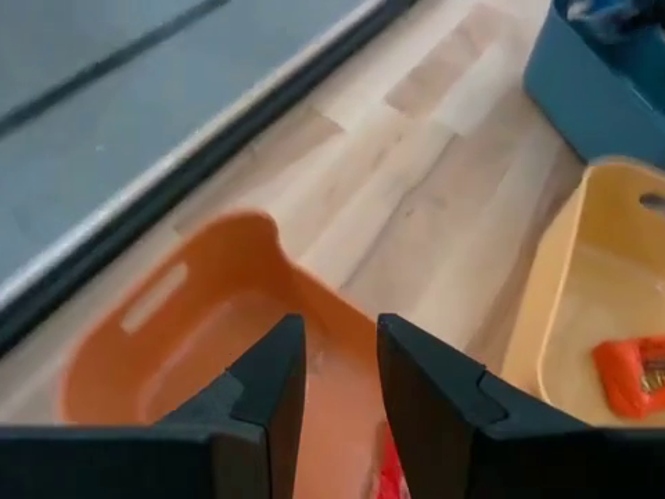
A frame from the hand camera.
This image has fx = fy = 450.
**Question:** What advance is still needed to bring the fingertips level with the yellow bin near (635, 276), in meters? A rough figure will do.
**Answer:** 0.22 meters

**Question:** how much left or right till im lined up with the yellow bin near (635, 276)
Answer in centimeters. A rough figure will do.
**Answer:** 25 centimeters to the right

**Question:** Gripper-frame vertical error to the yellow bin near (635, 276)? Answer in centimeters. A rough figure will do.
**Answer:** 8 centimeters down

